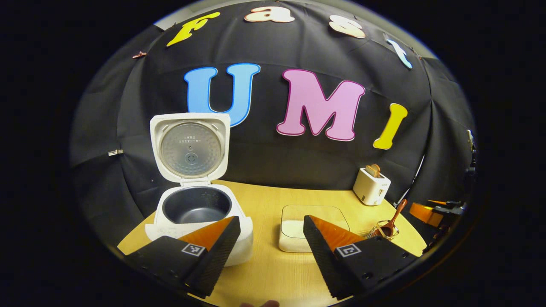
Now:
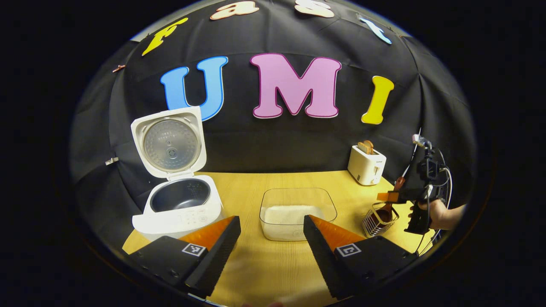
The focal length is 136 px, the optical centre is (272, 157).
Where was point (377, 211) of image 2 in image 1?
[381, 227]
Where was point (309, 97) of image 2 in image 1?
[331, 120]
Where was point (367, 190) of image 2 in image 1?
[370, 210]
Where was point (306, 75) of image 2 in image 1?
[332, 98]
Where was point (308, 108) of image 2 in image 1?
[329, 130]
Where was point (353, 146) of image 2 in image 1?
[361, 168]
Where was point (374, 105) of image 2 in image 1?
[387, 131]
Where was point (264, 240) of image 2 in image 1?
[278, 251]
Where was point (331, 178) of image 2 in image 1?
[337, 197]
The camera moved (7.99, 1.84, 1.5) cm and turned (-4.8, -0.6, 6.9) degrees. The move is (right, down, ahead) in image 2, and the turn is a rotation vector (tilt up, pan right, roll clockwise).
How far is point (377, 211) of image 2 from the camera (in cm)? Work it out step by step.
Same point in image 1: (381, 227)
Lens distortion: too large to triangulate
Estimated depth ~ 27.5 cm
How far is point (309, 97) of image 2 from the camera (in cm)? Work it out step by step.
Same point in image 1: (331, 120)
Lens distortion: too large to triangulate
Estimated depth ~ 46.9 cm
